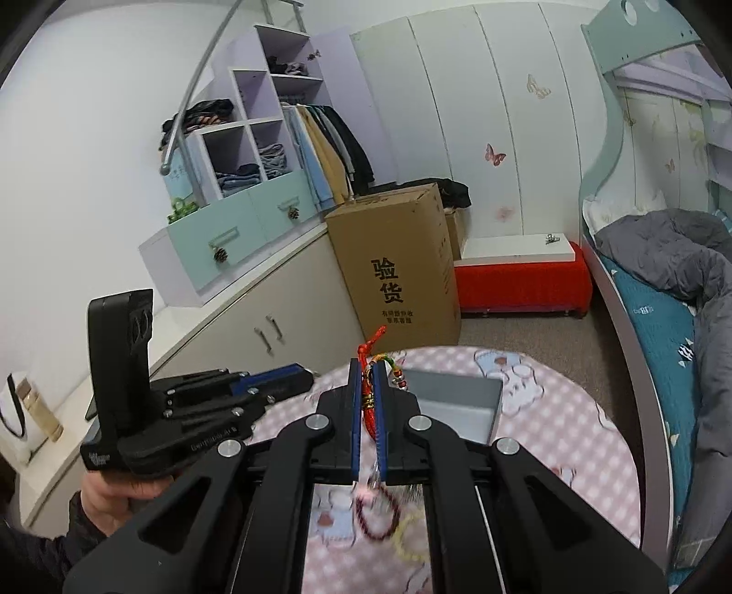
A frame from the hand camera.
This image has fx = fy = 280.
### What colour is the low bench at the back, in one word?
Red

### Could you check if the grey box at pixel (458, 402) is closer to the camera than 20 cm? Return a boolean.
false

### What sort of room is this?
It looks like a bedroom with a bed, cabinets and hanging clothes.

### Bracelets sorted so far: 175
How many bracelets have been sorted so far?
So far, 175 bracelets have been sorted.

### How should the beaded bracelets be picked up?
Gently, without pulling on the string.

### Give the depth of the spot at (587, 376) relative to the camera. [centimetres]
about 94.8 cm

